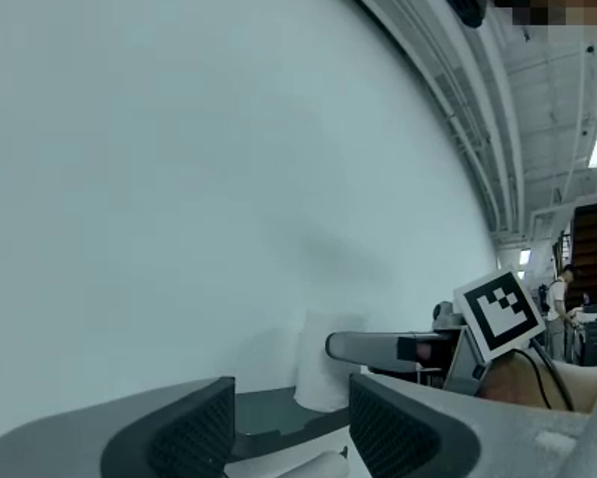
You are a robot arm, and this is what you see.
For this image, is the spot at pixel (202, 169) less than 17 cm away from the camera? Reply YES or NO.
NO.
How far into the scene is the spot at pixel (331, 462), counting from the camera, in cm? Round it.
17
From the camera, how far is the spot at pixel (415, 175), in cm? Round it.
72
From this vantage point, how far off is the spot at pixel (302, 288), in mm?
299
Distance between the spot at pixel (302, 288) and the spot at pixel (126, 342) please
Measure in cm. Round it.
21
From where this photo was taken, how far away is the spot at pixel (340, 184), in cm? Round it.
40
